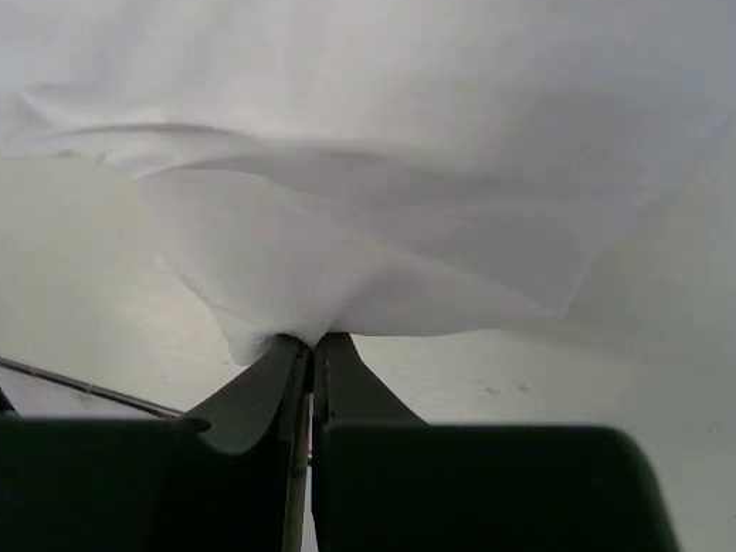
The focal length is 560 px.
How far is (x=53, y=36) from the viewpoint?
0.219 m

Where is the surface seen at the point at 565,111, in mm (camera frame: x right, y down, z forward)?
(64, -53, 180)

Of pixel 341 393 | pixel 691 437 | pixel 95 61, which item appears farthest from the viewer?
pixel 691 437

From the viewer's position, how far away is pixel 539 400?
26.8cm

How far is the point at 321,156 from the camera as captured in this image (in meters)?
0.216

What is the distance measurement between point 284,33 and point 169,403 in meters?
0.279

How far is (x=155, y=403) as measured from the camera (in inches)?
15.24

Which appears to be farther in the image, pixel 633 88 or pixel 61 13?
pixel 61 13

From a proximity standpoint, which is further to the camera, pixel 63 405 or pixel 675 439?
pixel 63 405

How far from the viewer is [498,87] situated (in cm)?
18.1

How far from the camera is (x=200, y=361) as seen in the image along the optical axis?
336 mm

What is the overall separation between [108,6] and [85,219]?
0.399ft

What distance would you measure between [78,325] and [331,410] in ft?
1.082

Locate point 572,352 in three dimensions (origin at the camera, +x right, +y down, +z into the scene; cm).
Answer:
(8.7, 3.3, 24.3)

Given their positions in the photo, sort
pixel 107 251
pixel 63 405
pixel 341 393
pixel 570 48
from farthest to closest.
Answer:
pixel 63 405
pixel 107 251
pixel 570 48
pixel 341 393

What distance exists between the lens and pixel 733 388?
230 mm

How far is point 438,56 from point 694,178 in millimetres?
91

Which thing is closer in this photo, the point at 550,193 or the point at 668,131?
the point at 668,131

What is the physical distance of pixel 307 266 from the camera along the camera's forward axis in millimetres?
244

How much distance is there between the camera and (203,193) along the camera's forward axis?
24.6cm

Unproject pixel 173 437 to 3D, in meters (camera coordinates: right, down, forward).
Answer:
(-0.012, 0.010, 0.034)

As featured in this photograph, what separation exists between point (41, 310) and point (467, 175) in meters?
0.301
